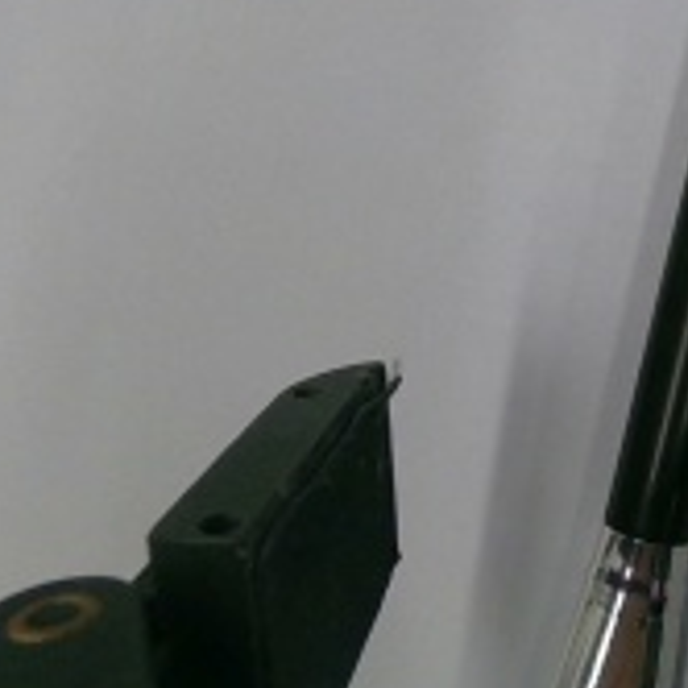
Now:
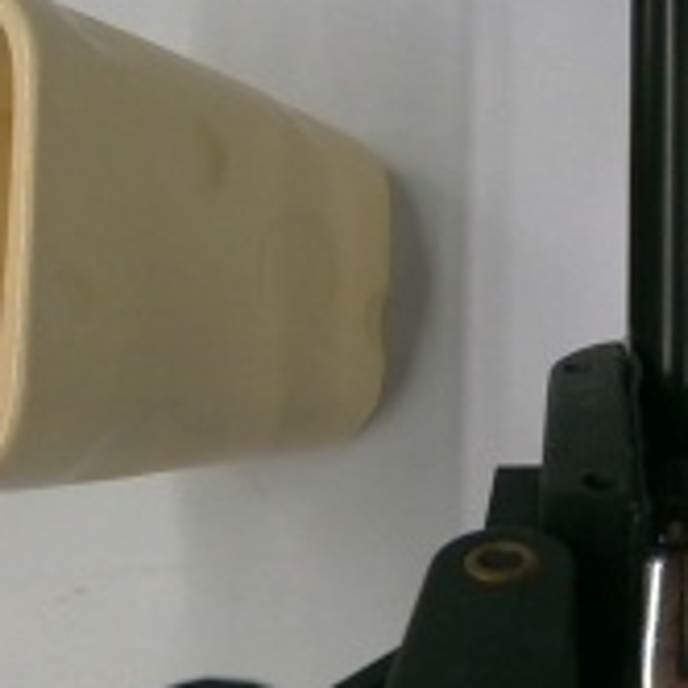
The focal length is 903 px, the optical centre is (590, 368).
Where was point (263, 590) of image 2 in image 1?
out of view
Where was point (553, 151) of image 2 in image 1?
out of view
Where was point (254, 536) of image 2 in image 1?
out of view
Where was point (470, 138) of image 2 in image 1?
out of view
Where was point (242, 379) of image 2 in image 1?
out of view
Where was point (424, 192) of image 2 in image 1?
out of view
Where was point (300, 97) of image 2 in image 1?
out of view
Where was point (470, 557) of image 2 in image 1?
on the gripper
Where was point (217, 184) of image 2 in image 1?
out of view
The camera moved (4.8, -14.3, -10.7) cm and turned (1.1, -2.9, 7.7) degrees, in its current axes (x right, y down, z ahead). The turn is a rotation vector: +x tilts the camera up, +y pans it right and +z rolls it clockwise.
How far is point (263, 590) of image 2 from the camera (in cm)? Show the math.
Same point in image 1: out of view, so can't triangulate
Estimated depth ≈ 25.2 cm
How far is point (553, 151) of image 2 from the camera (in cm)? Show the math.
Same point in image 1: out of view, so can't triangulate
Estimated depth ≈ 22.2 cm
